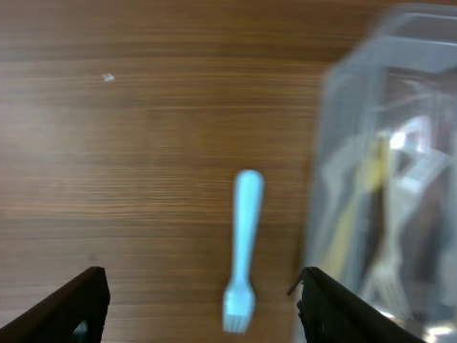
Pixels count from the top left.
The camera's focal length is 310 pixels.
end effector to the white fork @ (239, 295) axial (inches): 5.4
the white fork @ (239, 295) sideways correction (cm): 3.1 right
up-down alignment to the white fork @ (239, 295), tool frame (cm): 15.8 down
